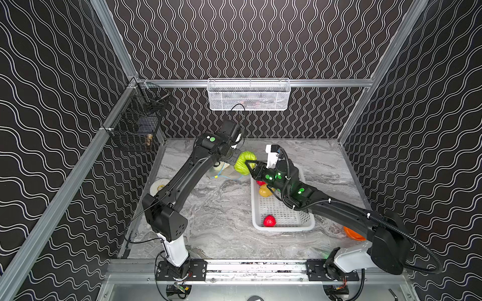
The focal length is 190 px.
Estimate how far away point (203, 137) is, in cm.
54.6
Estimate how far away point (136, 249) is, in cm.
81.7
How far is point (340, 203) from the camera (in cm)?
52.3
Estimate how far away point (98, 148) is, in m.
0.68
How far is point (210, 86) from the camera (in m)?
0.94
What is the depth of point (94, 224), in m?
0.70
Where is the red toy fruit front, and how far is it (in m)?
(269, 221), 0.829 m
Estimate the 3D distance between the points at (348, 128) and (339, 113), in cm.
13.2
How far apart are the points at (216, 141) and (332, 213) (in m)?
0.38
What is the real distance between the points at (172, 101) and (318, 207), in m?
0.93
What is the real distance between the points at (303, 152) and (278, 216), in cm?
46.5
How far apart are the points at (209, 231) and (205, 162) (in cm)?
48.4
